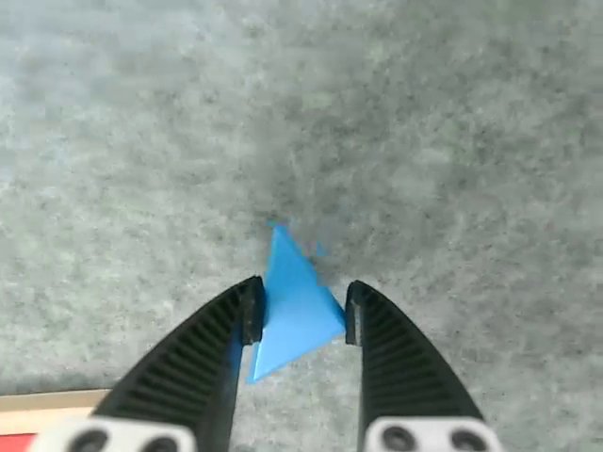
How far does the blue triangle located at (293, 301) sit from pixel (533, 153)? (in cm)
I'd say 7.8 cm.
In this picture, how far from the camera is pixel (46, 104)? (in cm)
The depth is 12.0 cm.
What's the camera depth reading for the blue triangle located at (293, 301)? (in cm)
I'd say 12.1 cm.
